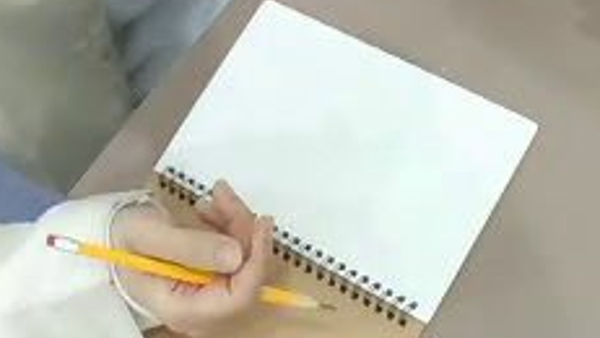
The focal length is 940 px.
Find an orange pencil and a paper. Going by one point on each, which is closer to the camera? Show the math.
Orange pencil: pixel (58, 243), depth ~ 51.3 cm
Paper: pixel (380, 165), depth ~ 57.8 cm
Compare the depths: 51.3 < 57.8
Closer to the camera: orange pencil
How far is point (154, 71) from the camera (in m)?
0.764
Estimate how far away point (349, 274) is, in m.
0.559
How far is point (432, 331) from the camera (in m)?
0.544
